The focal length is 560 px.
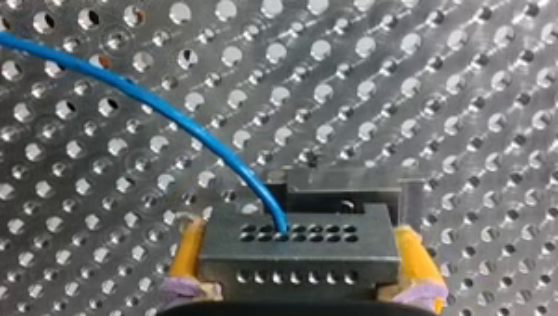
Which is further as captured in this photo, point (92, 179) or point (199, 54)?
point (92, 179)

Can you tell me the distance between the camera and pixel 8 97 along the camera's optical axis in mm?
254

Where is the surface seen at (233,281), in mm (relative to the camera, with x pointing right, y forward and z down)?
(-10, 119, 26)

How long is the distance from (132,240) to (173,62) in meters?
0.10

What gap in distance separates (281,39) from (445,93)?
7.6 centimetres

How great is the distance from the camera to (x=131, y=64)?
0.24m

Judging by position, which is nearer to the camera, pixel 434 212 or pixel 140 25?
pixel 140 25

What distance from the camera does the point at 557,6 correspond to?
230mm

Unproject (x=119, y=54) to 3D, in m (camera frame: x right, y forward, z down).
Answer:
(-0.069, 0.244, -0.045)

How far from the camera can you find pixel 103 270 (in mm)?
289

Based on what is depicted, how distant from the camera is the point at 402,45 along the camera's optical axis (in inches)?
9.45

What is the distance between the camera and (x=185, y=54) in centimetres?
24.6

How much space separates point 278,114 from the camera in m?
0.25

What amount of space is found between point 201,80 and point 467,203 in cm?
13.8

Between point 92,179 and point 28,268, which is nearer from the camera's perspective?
point 92,179

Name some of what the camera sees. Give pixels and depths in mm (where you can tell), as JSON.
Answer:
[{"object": "grey connector", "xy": [300, 259]}, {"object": "perforated table", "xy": [499, 60], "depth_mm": 240}, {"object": "blue cable", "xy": [84, 67]}]

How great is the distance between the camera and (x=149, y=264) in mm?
286

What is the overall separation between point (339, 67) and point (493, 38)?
6.6 cm
